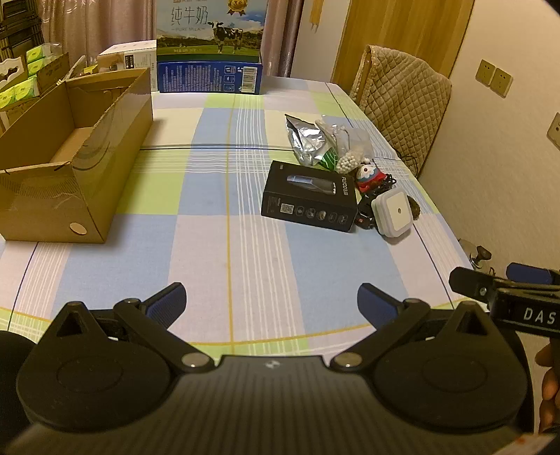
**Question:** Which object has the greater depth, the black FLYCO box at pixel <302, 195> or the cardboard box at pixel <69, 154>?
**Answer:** cardboard box

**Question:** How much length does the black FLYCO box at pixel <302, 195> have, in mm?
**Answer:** 124

